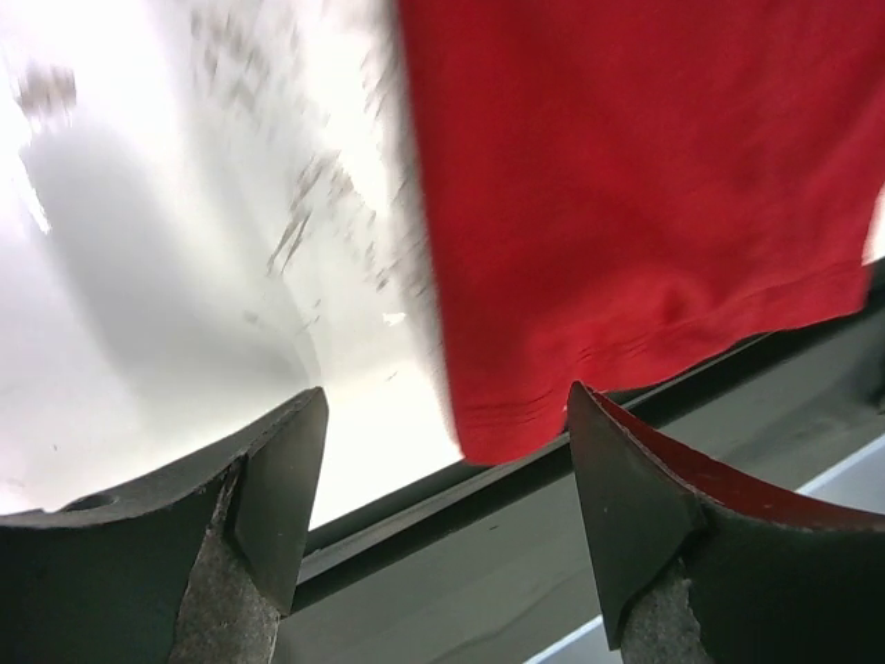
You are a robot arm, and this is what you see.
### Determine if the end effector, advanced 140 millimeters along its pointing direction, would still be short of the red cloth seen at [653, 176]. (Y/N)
N.

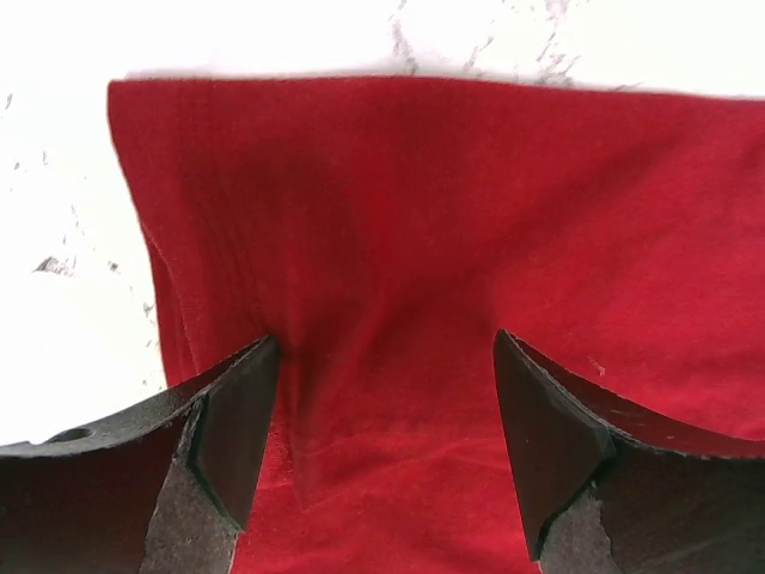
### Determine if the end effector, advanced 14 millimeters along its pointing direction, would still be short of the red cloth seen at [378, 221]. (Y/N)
Y.

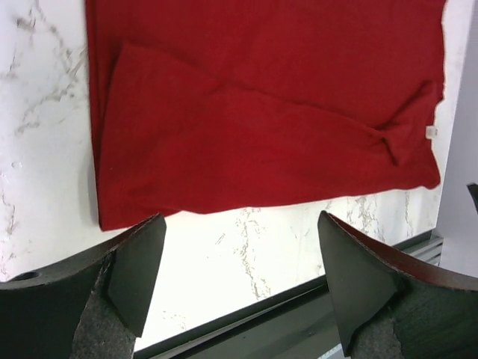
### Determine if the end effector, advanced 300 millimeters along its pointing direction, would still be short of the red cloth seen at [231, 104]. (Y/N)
N.

